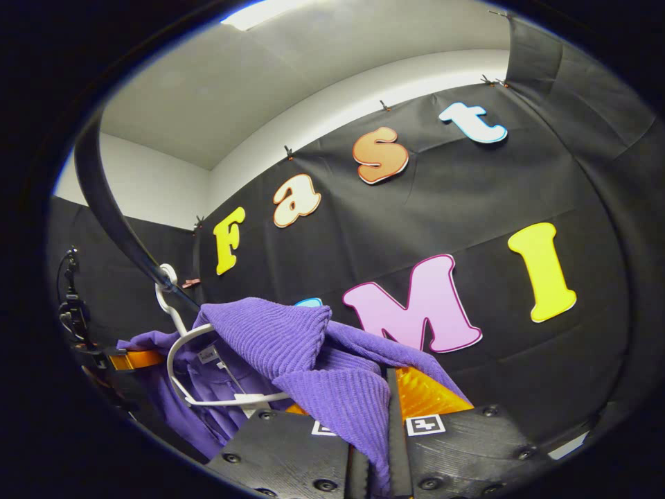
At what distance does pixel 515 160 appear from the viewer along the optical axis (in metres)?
0.445

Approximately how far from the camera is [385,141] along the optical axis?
676 millimetres

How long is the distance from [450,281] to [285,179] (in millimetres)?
761

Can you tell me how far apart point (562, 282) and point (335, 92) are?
1.938 meters

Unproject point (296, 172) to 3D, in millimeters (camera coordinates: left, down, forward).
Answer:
(160, -357, 858)

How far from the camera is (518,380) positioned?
12.65 inches

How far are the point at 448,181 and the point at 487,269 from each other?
11.91 inches

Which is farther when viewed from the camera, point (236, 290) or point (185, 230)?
point (185, 230)

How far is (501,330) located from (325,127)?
1.498 m

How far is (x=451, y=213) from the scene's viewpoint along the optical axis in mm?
519

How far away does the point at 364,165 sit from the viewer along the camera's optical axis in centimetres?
69.3

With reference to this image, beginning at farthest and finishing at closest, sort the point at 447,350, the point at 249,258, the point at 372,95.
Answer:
the point at 372,95 → the point at 249,258 → the point at 447,350

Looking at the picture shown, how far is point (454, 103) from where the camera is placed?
58.9 cm

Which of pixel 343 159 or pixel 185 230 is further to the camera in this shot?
pixel 185 230

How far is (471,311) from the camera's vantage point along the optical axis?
1.447 ft

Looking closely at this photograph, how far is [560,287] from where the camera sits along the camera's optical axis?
0.322 metres

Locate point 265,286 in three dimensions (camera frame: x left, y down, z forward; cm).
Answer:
(25.3, 15.3, 79.3)
